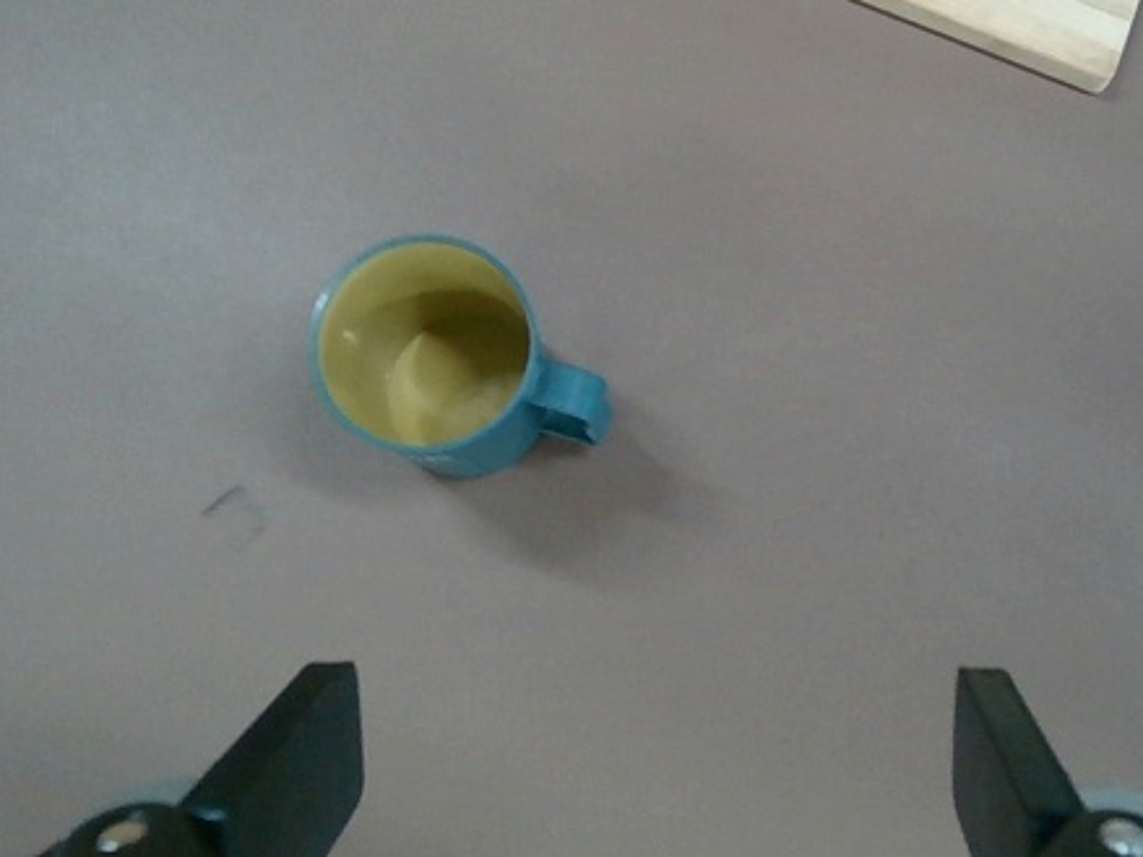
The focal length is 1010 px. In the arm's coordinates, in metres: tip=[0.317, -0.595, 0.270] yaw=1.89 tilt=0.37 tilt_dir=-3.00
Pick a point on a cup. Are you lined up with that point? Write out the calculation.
Cup: at (433, 365)
Going straight down, the gripper lands at: (657, 670)
Gap right in the picture ≈ -0.100 m
Gap up in the picture ≈ 0.133 m
Picture right, in the arm's axes = (cos(yaw), sin(yaw)) = (cos(1.89), sin(1.89)) = (-0.314, 0.949)
Picture up, in the arm's axes = (-sin(yaw), cos(yaw)) = (-0.949, -0.314)
Move = gap right · picture right + gap up · picture up = -0.100 · (-0.314, 0.949) + 0.133 · (-0.949, -0.314) = (-0.095, -0.137) m
New position = tip + move = (0.317, -0.595) + (-0.095, -0.137) = (0.222, -0.732) m
Distance to move = √((-0.095)² + (-0.137)²) = 0.167 m
Lined up (within 0.02 m)? 0.167 ≥ 0.02, so no
